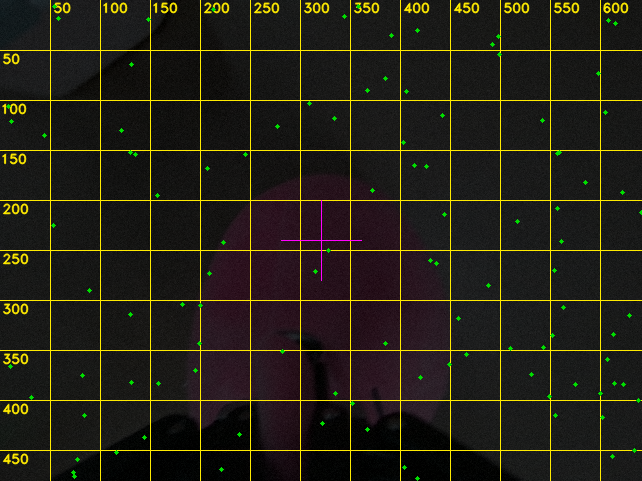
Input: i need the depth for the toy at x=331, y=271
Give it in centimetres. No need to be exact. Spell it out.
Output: seventeen centimetres
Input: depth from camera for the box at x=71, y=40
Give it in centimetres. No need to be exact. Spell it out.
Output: thirty-two centimetres
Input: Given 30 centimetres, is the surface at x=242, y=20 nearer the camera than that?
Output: nope
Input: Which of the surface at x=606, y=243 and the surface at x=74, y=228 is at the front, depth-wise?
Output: the surface at x=606, y=243
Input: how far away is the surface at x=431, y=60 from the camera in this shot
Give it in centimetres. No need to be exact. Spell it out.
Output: thirty-six centimetres
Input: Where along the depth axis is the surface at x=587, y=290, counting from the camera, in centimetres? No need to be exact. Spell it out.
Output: thirty-six centimetres
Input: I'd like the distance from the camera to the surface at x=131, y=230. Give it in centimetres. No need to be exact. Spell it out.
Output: forty-three centimetres
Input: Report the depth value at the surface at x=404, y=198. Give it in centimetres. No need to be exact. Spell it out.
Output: thirty-eight centimetres
